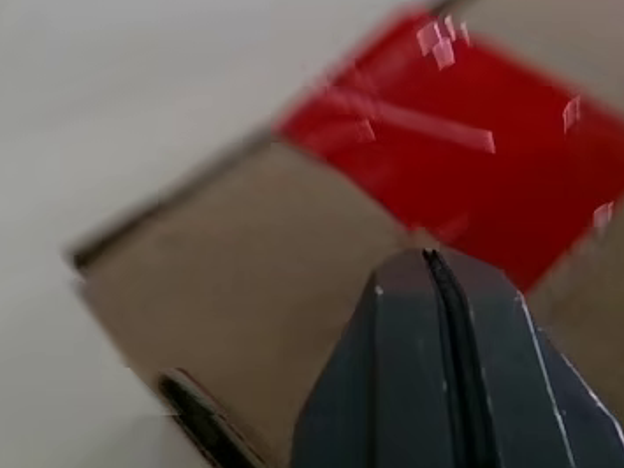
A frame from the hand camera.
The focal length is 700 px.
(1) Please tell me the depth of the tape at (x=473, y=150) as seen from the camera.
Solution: 11.5 centimeters.
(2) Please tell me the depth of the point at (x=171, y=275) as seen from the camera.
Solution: 11.2 centimeters.
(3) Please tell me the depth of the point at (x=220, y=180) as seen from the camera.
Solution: 12.4 centimeters.
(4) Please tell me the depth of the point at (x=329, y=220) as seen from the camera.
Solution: 11.2 centimeters.
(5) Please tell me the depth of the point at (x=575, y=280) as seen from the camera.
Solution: 9.7 centimeters.
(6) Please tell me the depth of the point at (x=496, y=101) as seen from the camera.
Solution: 12.0 centimeters.
